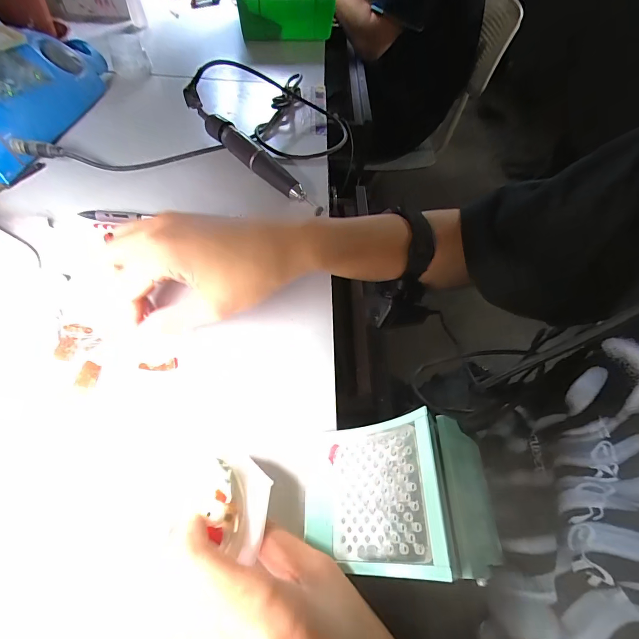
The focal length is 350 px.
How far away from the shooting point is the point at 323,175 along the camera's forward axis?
43.0 centimetres

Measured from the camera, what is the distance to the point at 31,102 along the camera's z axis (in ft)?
1.340

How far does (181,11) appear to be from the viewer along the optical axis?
3.024ft

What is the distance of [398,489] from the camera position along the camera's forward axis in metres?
0.184

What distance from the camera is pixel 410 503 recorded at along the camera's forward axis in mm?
176

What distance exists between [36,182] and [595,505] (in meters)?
0.590

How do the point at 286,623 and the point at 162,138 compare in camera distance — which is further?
the point at 162,138

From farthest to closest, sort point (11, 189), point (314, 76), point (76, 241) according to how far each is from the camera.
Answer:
point (314, 76) > point (11, 189) > point (76, 241)

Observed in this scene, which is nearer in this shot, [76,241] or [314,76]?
[76,241]

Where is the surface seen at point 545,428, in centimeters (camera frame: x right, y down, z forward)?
(20.7, 10.0, 31.8)

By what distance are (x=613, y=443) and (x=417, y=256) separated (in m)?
0.204

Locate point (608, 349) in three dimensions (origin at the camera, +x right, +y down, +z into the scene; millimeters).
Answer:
(203, 21, 245)

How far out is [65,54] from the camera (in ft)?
1.517

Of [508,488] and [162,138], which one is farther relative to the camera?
[162,138]

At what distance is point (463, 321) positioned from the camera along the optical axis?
481 mm

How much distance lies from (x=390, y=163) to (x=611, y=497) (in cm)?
115.0

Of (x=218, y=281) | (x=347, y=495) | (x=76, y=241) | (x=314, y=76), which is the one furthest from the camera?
(x=314, y=76)

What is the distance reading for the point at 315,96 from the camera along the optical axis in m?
0.545

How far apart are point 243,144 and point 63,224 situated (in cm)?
20.9

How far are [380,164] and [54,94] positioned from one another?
3.045 feet

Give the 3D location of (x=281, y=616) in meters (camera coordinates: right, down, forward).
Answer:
(-0.014, 0.107, 0.125)

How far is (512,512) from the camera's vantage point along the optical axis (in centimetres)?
28.9

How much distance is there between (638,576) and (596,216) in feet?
0.742
